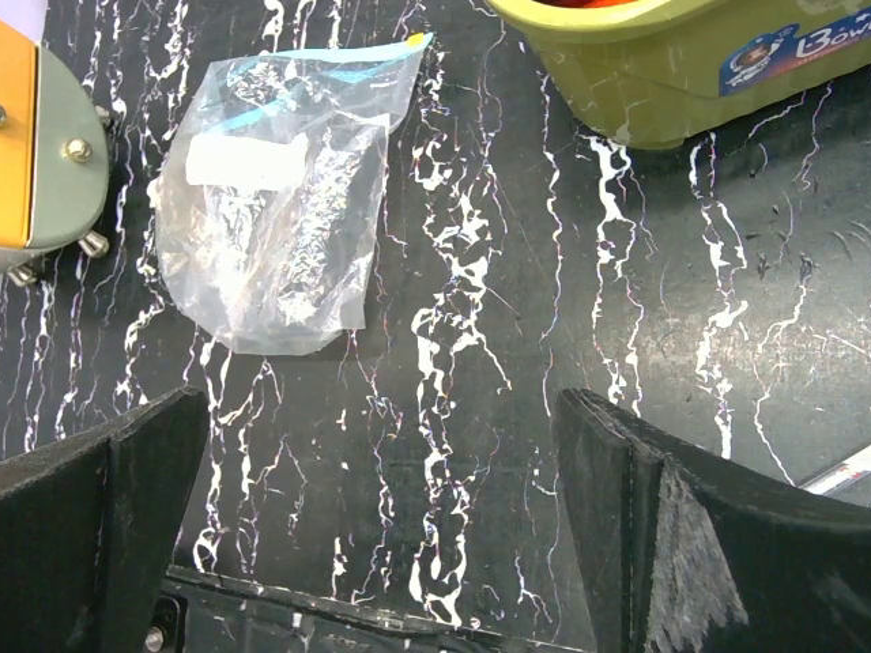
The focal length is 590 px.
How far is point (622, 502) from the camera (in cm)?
10.4
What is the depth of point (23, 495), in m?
0.079
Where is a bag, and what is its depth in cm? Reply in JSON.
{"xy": [267, 191], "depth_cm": 44.3}
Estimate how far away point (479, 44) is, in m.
0.453
